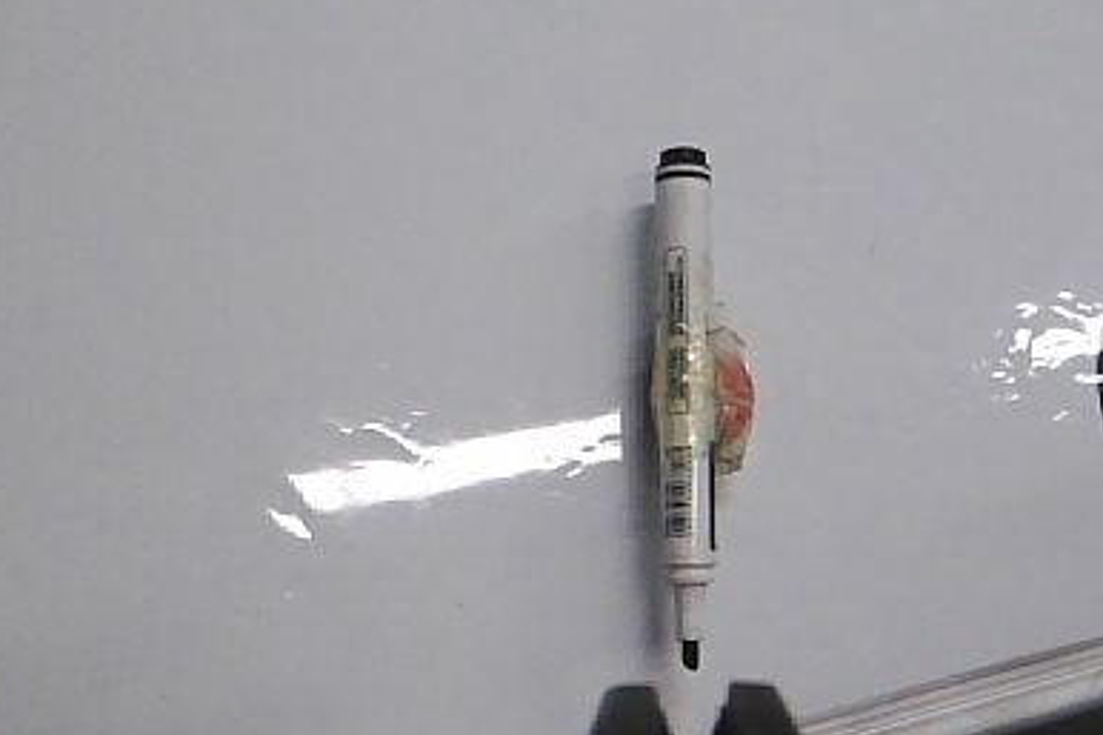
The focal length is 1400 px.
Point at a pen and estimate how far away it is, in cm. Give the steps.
Position in the image: (681, 178)
Edge pixels: (684, 147), (684, 664)
Size in the image = 664 − 147 = 517 px
Actual size ≈ 13.6 cm
Distance = focal length × actual size ÷ size in the image = 1400 × 13.6 ÷ 517 = 36.8 cm
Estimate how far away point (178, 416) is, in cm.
34.6
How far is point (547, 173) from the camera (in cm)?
38.1
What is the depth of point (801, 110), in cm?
40.7
